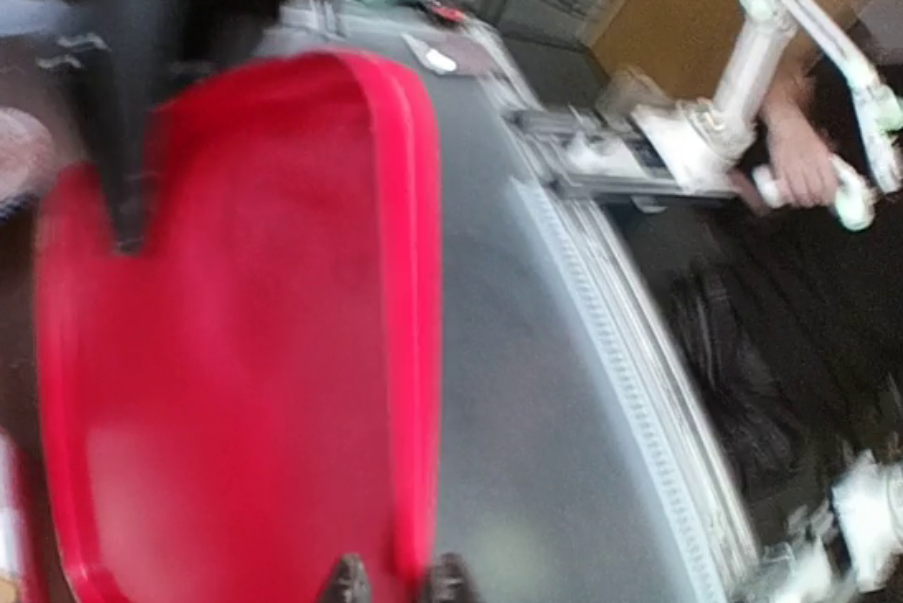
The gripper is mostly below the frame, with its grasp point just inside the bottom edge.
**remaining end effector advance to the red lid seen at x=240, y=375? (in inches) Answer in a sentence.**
Along where the gripper points, the separation between its tips and the red lid seen at x=240, y=375 is 1.8 in.

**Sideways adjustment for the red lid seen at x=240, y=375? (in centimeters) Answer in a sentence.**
The sideways correction needed to align the end effector with the red lid seen at x=240, y=375 is 3.8 cm to the left.

